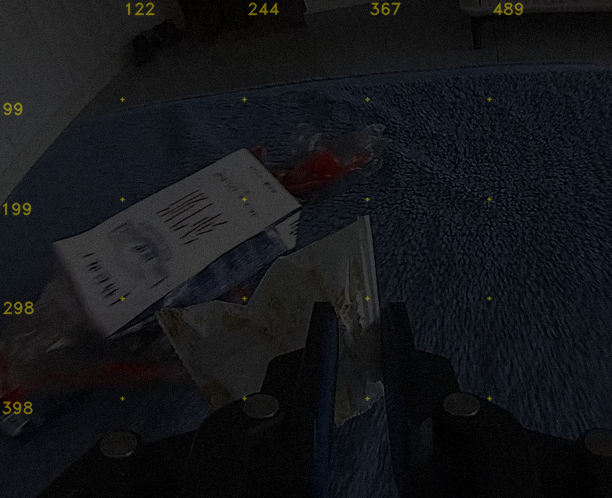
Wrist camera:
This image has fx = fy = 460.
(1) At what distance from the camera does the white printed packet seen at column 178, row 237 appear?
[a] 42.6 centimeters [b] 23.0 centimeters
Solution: b
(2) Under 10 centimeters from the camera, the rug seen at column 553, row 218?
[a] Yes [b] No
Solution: b
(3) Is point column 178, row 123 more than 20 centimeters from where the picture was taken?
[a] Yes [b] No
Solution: a
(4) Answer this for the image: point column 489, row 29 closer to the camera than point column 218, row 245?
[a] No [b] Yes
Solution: a
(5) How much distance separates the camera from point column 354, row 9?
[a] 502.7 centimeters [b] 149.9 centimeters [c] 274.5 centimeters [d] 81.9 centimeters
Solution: b
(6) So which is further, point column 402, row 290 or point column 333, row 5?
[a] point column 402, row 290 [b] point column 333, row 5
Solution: b
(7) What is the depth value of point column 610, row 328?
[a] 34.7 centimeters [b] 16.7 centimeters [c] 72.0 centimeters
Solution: b
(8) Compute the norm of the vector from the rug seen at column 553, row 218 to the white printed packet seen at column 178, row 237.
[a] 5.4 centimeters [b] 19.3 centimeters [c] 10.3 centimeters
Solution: b
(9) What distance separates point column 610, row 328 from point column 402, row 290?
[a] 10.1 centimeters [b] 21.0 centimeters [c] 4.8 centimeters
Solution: a
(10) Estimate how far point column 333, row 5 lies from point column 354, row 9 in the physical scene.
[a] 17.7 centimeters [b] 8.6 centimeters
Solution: b
